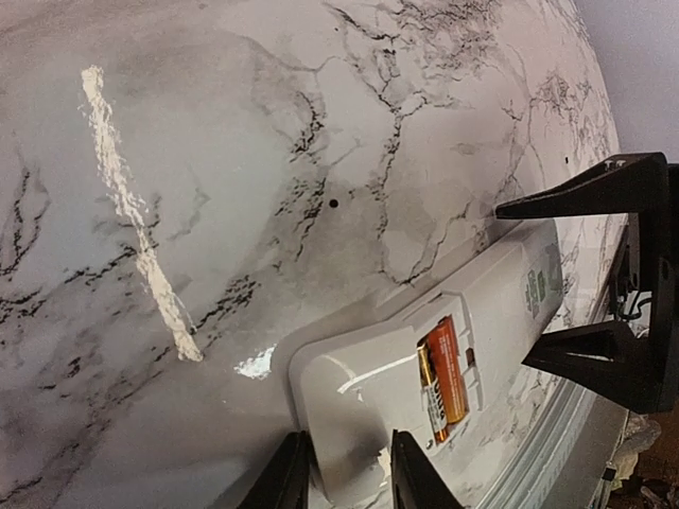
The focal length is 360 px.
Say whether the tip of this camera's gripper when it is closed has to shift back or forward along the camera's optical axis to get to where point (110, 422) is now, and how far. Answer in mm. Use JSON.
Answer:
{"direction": "back", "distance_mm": 28}

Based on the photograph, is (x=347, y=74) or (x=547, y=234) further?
(x=547, y=234)

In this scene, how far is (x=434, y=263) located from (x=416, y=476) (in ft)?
0.268

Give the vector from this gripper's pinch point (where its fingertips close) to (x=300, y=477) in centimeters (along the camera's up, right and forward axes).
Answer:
(-0.1, -1.3, -1.4)

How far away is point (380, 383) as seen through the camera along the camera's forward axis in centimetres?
9.6

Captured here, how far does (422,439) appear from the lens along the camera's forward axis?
108mm

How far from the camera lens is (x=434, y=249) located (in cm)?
13.3

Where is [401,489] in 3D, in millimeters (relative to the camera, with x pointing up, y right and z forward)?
(-55, 13, 74)

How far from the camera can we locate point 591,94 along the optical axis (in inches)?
13.51

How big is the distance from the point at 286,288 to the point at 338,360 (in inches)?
0.92

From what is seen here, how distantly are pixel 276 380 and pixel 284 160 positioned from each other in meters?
0.060

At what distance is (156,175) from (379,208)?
69mm

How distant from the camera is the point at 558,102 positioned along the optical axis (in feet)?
0.797

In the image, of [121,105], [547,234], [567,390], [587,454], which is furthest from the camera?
[587,454]

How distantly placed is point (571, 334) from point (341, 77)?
0.170m

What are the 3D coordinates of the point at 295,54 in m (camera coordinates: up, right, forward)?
(0.062, -0.015, 0.095)

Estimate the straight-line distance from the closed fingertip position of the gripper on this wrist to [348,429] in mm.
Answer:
7

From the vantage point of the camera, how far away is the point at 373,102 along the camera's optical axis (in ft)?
0.373

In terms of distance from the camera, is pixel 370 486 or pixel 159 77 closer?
pixel 159 77

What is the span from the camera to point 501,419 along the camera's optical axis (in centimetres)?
17.4

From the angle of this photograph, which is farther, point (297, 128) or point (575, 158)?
point (575, 158)

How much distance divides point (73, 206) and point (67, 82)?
3.0cm

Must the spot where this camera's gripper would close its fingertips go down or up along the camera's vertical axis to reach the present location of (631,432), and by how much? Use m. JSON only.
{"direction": "down", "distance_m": 0.831}

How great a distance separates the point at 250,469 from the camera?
0.284 feet

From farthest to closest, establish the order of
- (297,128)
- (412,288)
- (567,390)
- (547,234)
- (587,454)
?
(587,454), (567,390), (547,234), (412,288), (297,128)

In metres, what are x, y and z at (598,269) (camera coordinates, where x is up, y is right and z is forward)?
(-0.008, 0.265, 0.312)

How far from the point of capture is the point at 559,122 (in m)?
0.240
